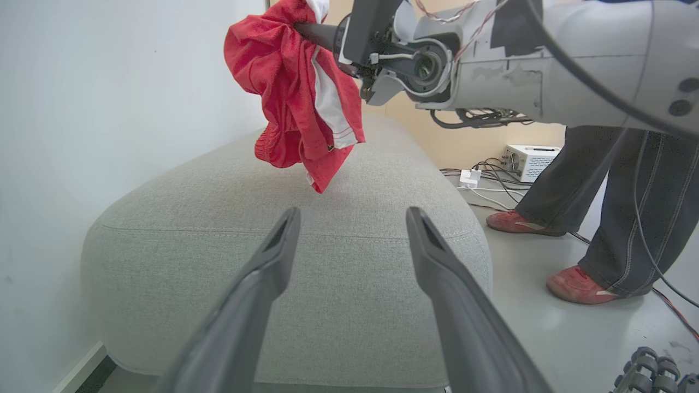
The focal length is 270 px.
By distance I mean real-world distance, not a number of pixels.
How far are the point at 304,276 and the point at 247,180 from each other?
6.83 inches

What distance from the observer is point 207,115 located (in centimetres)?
72.4

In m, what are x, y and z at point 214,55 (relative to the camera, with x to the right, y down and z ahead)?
(-0.385, -0.440, 0.739)

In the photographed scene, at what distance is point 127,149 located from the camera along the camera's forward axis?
47.6 centimetres

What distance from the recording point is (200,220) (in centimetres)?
32.1

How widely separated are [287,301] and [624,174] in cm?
75.5

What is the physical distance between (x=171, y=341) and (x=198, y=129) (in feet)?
1.820

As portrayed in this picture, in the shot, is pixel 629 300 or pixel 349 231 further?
pixel 629 300

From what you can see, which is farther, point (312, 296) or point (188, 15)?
point (188, 15)

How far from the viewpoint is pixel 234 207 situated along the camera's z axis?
334 millimetres

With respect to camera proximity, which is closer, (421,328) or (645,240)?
(421,328)

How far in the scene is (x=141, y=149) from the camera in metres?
0.509

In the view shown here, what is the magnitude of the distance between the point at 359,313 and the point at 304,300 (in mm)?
66

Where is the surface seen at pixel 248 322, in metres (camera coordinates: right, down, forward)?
(-0.029, 0.032, 0.074)

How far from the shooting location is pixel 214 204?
1.109 feet

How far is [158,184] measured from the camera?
385 millimetres

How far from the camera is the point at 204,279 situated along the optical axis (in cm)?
30.4
